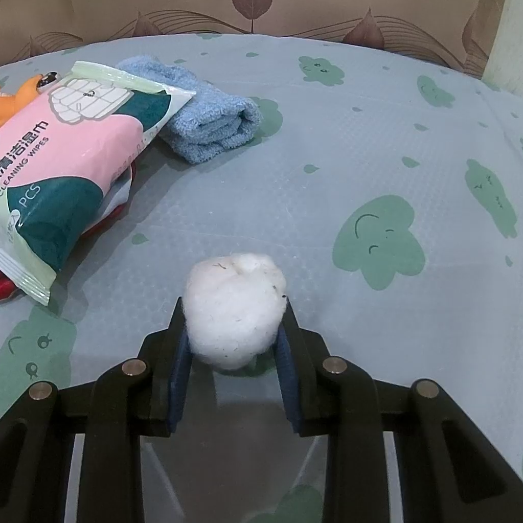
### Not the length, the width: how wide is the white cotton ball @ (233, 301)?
33 mm

